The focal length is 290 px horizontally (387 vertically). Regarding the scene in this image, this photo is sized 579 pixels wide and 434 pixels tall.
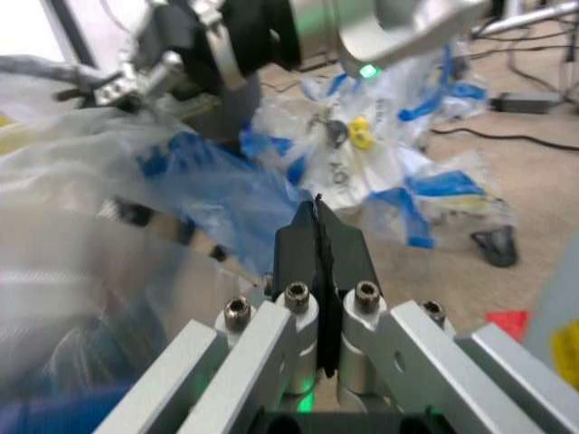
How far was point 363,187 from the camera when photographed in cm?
63.5

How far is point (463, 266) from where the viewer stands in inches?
20.06

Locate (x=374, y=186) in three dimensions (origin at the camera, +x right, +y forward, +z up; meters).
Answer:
(0.177, 0.616, 0.050)

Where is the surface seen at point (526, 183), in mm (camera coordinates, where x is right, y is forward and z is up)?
(495, 614, 56)

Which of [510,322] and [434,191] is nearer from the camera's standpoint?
[510,322]

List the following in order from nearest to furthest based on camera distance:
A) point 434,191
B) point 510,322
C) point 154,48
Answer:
1. point 154,48
2. point 510,322
3. point 434,191

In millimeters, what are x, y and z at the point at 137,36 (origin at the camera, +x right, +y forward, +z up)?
(-108, 209, 98)

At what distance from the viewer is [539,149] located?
679mm

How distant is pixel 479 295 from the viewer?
465mm

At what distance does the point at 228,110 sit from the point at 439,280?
1.714 feet

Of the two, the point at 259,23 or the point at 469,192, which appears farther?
the point at 469,192

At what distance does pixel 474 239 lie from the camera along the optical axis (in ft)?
1.729

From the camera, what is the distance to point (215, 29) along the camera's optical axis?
0.688ft

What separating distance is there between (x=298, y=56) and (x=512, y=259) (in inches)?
18.61

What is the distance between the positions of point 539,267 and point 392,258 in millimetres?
225

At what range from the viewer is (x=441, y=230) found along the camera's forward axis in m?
0.558

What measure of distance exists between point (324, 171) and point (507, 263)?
376 millimetres

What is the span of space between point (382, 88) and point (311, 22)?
60.2cm

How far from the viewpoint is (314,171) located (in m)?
0.705

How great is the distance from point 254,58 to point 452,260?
1.510 feet

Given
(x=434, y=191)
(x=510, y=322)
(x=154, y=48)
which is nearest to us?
(x=154, y=48)

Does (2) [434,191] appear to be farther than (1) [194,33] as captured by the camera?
Yes

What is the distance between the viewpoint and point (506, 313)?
0.432 meters
